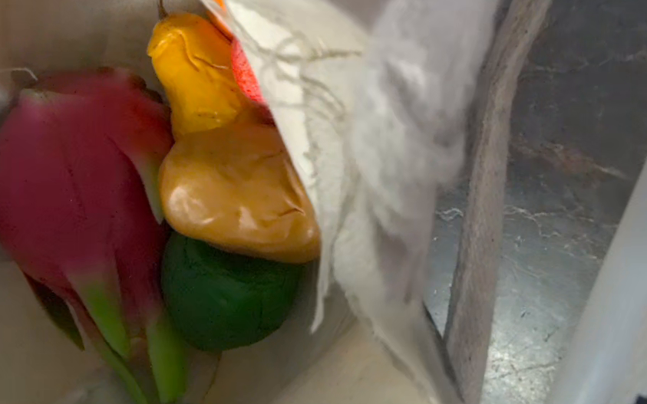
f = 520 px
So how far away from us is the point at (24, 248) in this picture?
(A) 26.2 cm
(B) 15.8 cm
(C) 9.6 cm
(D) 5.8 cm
A
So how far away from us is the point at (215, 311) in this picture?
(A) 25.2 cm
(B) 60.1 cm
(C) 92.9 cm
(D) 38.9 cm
A
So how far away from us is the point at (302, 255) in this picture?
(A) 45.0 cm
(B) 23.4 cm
B
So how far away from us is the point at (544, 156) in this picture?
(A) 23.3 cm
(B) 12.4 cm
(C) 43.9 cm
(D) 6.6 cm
A
